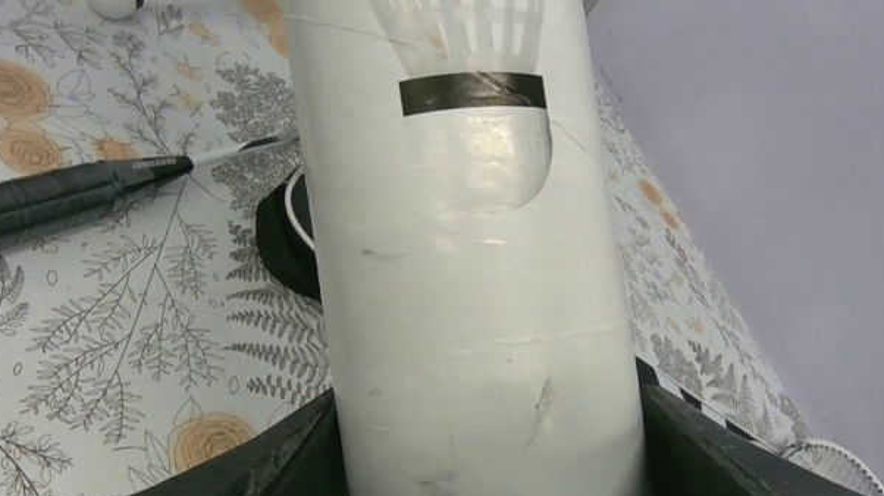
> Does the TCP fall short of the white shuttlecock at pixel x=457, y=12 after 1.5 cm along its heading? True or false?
True.
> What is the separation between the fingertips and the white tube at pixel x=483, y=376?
49 mm.
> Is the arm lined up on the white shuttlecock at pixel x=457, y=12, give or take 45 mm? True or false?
False.
